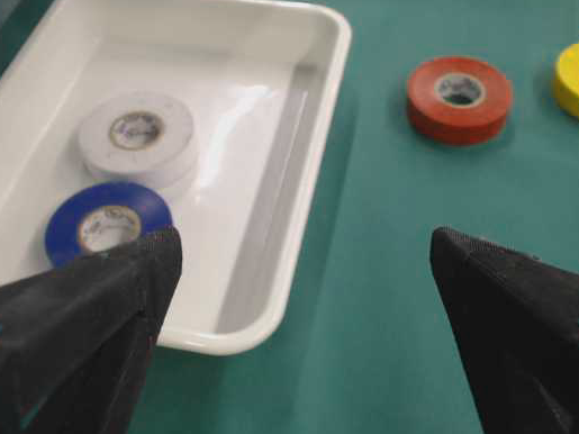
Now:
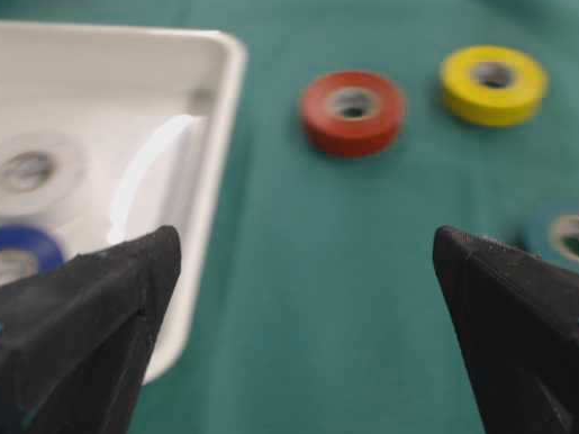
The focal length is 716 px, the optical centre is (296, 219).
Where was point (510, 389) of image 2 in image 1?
on the gripper
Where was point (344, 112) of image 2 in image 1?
[450, 99]
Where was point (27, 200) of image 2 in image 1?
[133, 160]
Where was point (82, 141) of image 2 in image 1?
[186, 105]
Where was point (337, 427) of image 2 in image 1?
[426, 416]
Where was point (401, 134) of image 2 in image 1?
[508, 125]
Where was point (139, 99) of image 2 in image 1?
[244, 68]
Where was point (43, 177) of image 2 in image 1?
[150, 137]
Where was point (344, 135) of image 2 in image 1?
[450, 122]
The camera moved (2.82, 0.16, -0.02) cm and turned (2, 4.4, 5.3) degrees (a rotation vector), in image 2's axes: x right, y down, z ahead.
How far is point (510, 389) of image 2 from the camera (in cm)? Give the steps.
Same point in image 1: it moves with the camera, so can't triangulate
Depth by eye ≈ 13.0 cm
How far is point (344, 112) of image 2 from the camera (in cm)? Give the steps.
Same point in image 1: (450, 99)
Lens distortion: small
Corrected for the turn = (450, 99) rotated by (-2, -4.4, -5.3) degrees = (382, 115)
Shift in x = 382 - 344 = 38 px
Pixels from centre = 382 - 296 = 86 px
Depth = (focal length · move right - pixels from centre · move ahead) / shift = (716 · 2.82 - 86 · (-0.02)) / 38 = (2019.12 - (-1.72)) / 38 = 2020.84 / 38 = 53.2 cm
